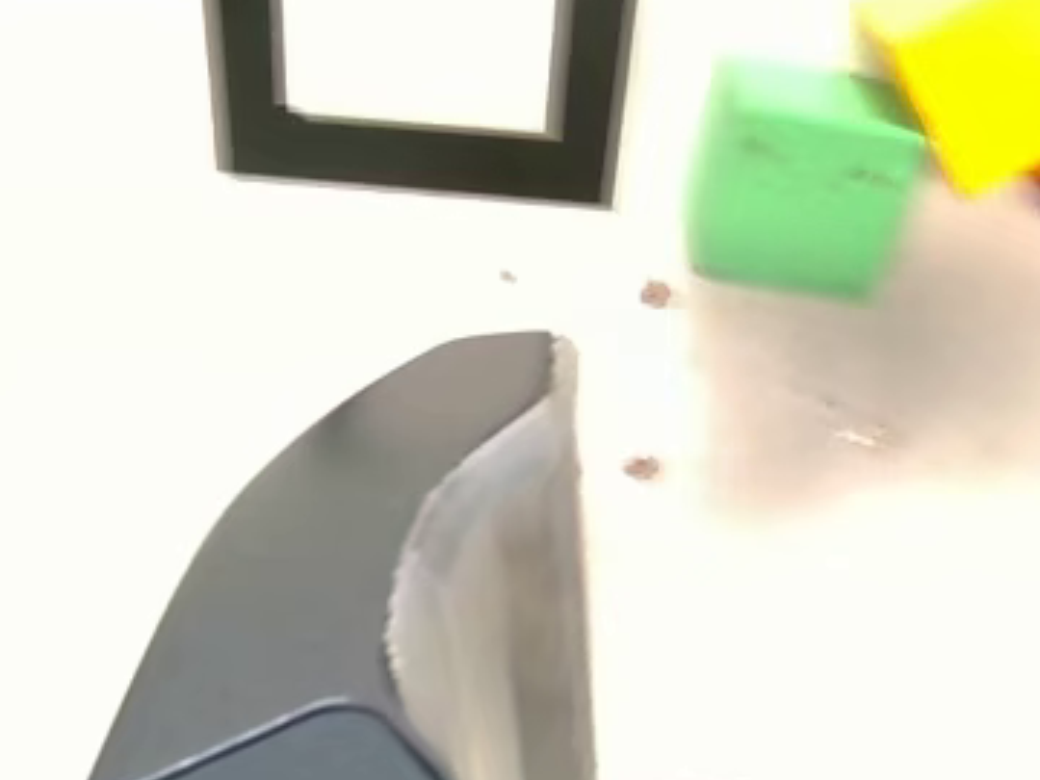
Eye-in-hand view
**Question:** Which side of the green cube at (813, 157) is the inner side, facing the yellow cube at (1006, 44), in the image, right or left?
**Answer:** Right.

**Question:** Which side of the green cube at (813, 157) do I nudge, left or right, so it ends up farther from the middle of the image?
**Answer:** Left.

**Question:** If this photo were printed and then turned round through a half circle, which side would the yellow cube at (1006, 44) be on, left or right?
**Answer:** Left.

